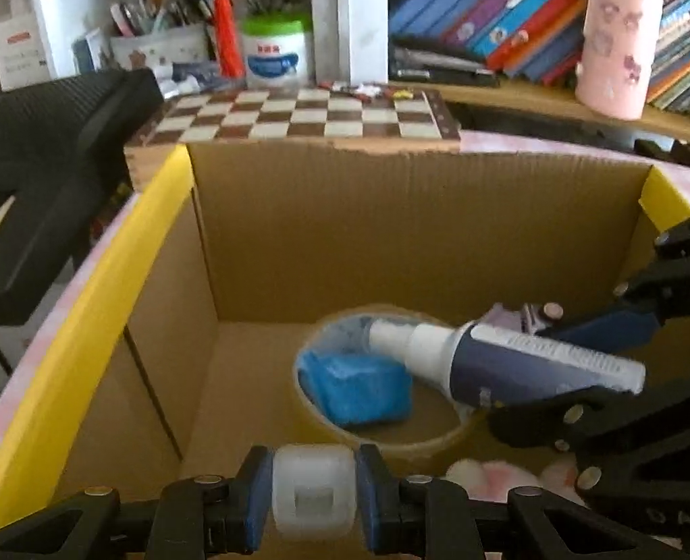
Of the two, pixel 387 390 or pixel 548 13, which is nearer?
pixel 387 390

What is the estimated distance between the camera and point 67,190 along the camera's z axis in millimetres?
390

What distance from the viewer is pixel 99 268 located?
0.487 feet

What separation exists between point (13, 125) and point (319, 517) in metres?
0.575

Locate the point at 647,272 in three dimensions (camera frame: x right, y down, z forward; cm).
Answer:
(10.4, -0.5, 15.1)

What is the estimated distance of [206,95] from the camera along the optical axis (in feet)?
1.625

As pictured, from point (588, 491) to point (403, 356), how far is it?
0.112 m

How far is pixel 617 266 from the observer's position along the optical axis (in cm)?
24.3

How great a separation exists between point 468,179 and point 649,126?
44.6 centimetres

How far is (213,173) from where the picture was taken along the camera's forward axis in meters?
0.230

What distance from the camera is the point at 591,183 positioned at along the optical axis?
22.0 centimetres

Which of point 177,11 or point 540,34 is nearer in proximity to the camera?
point 540,34

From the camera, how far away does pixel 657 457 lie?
90mm

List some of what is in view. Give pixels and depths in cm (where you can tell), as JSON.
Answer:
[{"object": "cardboard box", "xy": [404, 228], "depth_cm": 24.2}, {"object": "tape roll", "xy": [387, 444]}, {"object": "small translucent white block", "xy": [314, 501], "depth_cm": 11.4}, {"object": "blue crumpled packet", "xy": [357, 393], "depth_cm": 21.8}]

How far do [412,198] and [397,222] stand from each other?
0.014 metres

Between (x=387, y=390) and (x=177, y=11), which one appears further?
(x=177, y=11)

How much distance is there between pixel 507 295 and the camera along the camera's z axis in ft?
0.860

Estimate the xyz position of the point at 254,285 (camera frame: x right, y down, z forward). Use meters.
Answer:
(-0.049, 0.002, 0.269)
